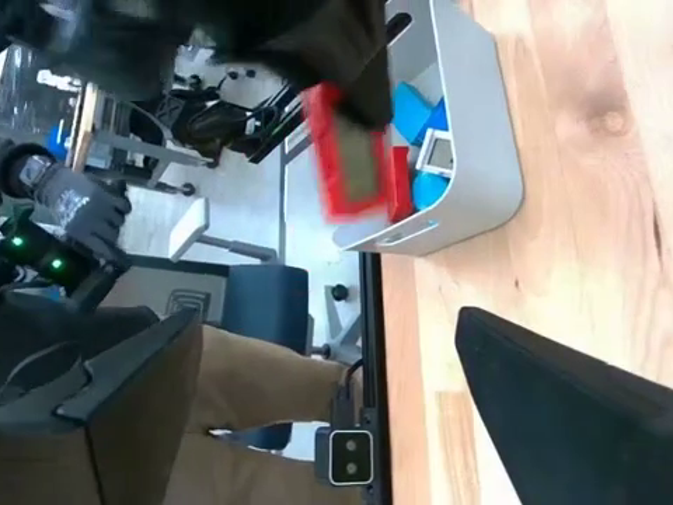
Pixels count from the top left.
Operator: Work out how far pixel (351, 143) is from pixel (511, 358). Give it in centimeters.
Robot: 13.5 cm or so.
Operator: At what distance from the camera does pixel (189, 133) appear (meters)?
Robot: Estimated at 0.631 m.
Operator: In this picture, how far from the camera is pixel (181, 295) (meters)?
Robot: 1.445 m or so.
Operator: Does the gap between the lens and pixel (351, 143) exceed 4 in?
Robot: yes
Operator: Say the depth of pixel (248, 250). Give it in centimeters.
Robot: Maybe 148.4 cm.
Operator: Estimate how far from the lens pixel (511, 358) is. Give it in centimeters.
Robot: Around 8.7 cm.
